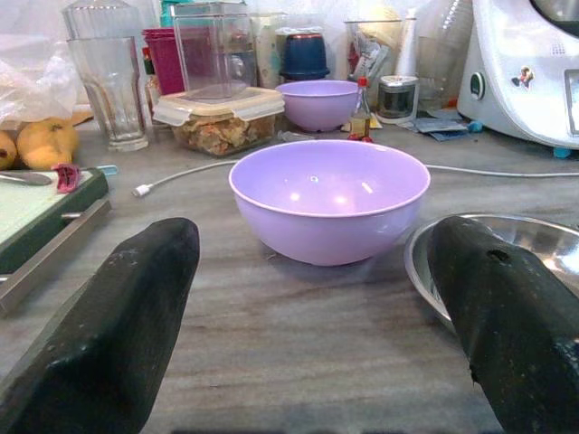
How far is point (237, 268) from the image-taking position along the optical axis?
0.884 ft

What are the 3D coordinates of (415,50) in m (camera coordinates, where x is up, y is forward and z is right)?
(0.276, 0.618, 0.208)

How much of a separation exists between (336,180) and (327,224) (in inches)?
4.45

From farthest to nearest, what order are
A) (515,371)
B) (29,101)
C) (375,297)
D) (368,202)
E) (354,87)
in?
(354,87) > (29,101) > (368,202) > (375,297) > (515,371)

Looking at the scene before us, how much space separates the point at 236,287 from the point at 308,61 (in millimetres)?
502

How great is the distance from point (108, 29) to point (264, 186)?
1.684ft

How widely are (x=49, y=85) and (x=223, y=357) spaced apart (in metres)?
0.425

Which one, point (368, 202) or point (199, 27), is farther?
point (199, 27)

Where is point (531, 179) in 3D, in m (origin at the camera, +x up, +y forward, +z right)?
(0.037, 0.394, 0.257)

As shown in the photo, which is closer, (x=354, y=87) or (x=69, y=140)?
(x=69, y=140)

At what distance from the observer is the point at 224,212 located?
348 mm

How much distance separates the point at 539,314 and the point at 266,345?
0.166m

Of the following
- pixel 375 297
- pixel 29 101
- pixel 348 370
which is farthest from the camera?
pixel 29 101

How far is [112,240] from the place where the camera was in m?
0.309

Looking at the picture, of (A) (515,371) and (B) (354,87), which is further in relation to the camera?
(B) (354,87)

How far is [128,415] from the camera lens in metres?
0.065

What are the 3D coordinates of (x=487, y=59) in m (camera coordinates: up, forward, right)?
(0.197, 0.465, 0.247)

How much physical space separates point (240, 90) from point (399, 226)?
0.366 meters

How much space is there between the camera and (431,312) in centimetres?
22.3

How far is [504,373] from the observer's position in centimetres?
6.9

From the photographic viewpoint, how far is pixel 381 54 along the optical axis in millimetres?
616

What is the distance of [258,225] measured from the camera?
0.781 feet

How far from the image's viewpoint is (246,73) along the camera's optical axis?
1.862 ft
